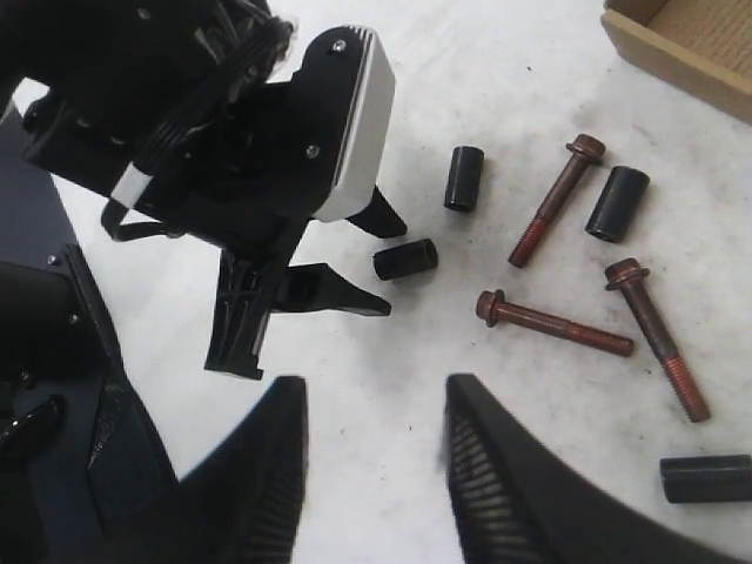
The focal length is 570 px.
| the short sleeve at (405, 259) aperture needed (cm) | 1.8 |
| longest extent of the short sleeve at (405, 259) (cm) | 3.7 |
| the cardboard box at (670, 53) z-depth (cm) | 25.0 |
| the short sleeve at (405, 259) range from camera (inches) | 12.7 |
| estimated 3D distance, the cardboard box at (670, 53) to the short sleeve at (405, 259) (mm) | 159 |
